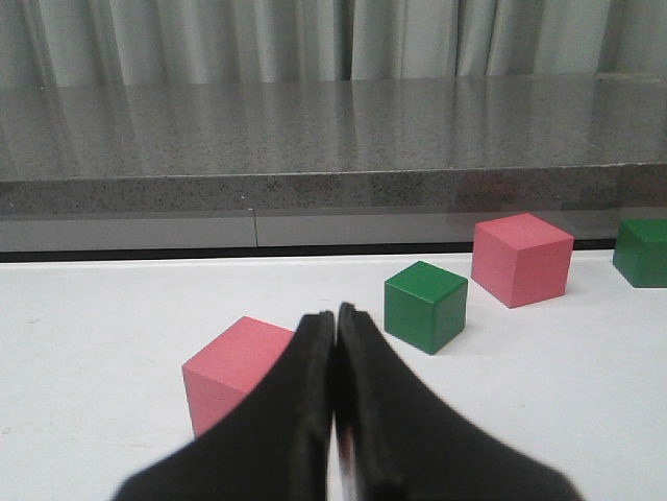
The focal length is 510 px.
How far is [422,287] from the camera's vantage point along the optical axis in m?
0.40

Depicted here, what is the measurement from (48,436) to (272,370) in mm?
333

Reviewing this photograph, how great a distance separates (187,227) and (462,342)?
313 millimetres

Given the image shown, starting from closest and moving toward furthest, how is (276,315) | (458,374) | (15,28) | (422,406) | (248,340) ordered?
(422,406) → (248,340) → (458,374) → (276,315) → (15,28)

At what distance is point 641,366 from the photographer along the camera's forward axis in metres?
0.39

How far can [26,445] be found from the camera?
33.8 cm

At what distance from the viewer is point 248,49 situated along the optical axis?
1.12m

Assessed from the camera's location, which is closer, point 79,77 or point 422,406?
point 422,406

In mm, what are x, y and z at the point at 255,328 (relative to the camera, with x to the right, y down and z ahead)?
(-52, 65, 341)

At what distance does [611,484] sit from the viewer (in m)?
0.30

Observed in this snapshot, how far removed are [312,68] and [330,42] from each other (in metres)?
0.07

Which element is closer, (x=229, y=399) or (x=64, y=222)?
(x=229, y=399)

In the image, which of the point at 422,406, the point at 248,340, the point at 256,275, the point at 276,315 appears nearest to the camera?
the point at 422,406

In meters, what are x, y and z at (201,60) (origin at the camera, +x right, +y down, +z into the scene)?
(-0.281, -0.360, 1.098)

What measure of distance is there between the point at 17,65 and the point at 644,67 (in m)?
1.31

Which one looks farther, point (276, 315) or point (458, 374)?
point (276, 315)

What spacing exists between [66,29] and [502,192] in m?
1.00

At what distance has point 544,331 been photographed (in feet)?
1.41

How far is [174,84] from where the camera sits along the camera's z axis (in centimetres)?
114.1

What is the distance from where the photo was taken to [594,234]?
55.3cm

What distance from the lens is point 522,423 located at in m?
0.34

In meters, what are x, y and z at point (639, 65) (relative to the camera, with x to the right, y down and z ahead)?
(0.625, -0.336, 1.063)

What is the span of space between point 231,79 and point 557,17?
69.7 centimetres
